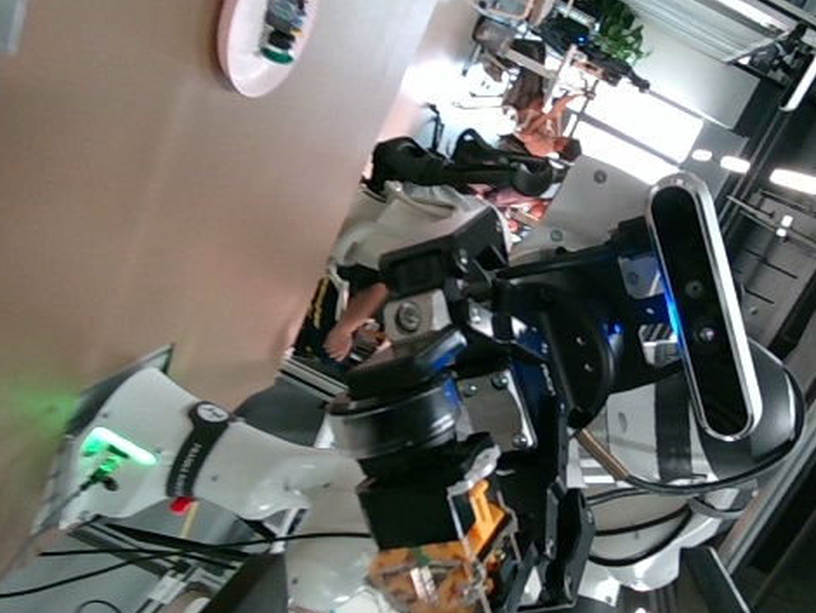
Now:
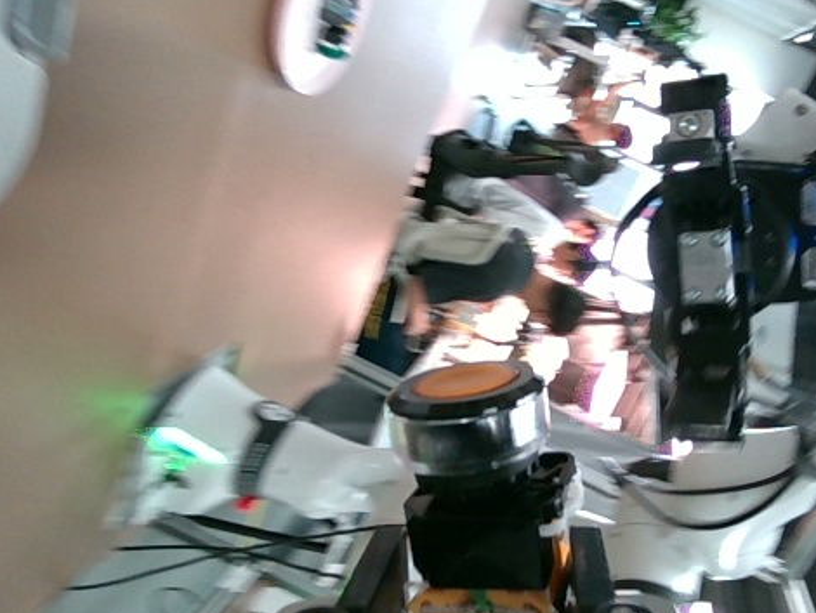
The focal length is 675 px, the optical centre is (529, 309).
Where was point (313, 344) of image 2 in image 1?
[252, 347]
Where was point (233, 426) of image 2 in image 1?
[167, 427]
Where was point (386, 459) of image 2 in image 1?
[323, 460]
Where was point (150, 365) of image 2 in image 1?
[82, 364]
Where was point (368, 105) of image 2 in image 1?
[314, 109]
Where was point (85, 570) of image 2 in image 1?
[4, 576]
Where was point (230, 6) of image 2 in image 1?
[176, 7]
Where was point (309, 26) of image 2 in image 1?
[256, 31]
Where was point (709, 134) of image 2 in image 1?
moved
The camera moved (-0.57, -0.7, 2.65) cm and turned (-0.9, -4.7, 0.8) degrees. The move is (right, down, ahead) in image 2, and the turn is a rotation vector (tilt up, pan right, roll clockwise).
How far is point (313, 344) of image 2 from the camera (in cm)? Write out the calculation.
Match in image 1: (252, 347)
Lens distortion: small
Without the rotation = (252, 347) rotated by (0.9, 4.7, -0.8) degrees = (315, 339)
Disparity in y = 339 - 344 = -5 px, too small to triangulate
Depth by eye ≈ 128.7 cm
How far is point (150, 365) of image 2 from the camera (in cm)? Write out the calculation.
Match in image 1: (82, 364)
Lens distortion: small
Without the rotation = (82, 364) rotated by (0.9, 4.7, -0.8) degrees = (159, 356)
Disparity in x = 159 - 150 = 9 px, too small to triangulate
Depth by eye ≈ 75.8 cm
